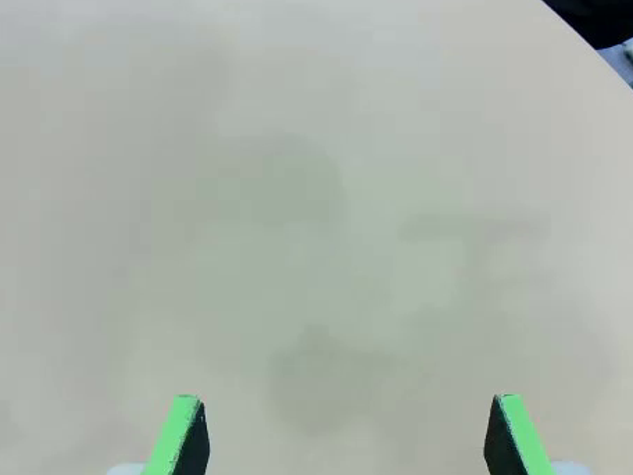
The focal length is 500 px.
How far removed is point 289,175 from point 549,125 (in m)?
0.18

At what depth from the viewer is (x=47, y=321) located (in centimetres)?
23.9

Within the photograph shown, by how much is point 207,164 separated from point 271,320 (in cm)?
9.0

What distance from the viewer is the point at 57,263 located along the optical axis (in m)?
0.25

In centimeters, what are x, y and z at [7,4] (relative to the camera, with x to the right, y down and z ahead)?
(-20.9, -16.2, 27.0)

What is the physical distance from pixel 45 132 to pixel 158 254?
0.337 feet

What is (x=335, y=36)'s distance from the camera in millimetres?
294

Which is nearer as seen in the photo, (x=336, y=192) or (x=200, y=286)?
(x=200, y=286)

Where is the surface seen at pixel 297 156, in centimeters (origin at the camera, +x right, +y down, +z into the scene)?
(-1.0, -4.5, 27.6)

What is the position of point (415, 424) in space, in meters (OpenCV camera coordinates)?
(0.054, 0.101, 0.256)

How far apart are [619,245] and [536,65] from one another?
13.7cm

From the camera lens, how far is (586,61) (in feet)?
1.07

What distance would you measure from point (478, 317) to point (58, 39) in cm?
30.5

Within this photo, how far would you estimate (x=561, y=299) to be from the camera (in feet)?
0.93

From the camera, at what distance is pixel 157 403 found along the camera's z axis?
24.0 cm

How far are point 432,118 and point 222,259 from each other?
0.15m

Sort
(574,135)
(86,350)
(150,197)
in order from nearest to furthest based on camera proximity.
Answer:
1. (86,350)
2. (150,197)
3. (574,135)

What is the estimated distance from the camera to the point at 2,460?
0.719ft

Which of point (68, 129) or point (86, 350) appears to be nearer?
point (86, 350)

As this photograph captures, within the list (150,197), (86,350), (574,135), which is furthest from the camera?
(574,135)

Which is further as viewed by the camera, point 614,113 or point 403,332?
point 614,113

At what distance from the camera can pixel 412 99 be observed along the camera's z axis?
0.963 feet

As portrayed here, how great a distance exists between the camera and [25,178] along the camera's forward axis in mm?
251
